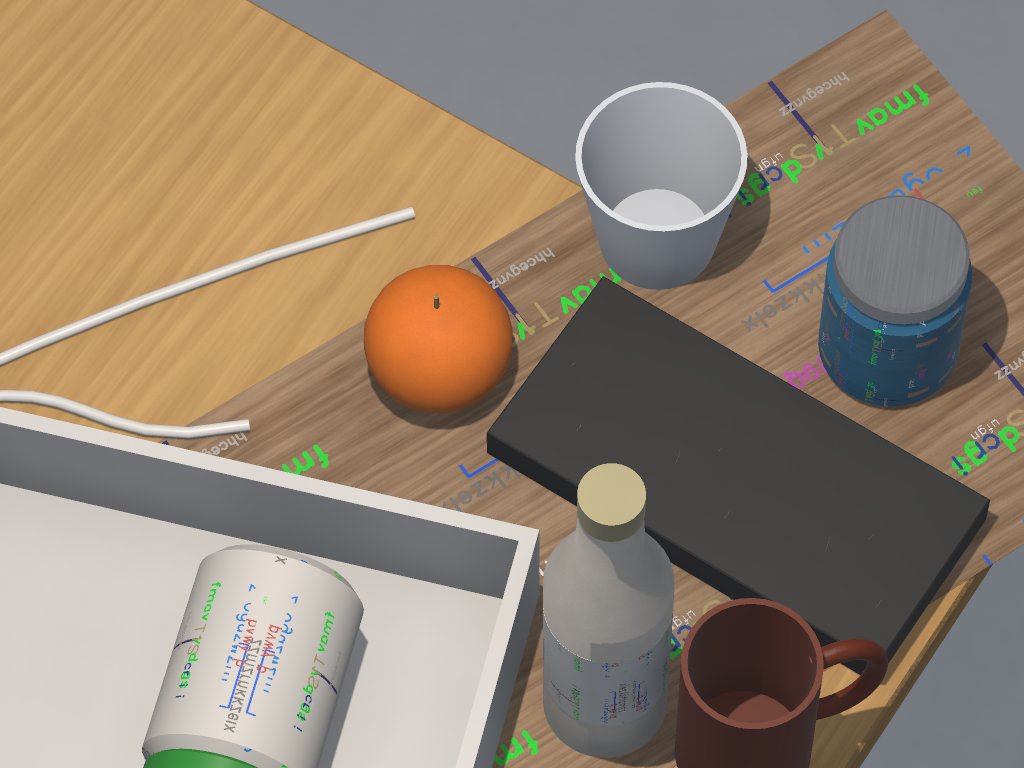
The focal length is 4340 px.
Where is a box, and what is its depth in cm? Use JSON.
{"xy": [741, 471], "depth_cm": 212.7}
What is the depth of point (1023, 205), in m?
2.22
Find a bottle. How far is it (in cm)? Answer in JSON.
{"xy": [607, 621], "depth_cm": 195.3}
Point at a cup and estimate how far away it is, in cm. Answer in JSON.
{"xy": [660, 180], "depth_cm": 221.7}
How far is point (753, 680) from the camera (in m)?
2.08
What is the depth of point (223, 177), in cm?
223.2
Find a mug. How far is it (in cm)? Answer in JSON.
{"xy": [761, 684], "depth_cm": 208.5}
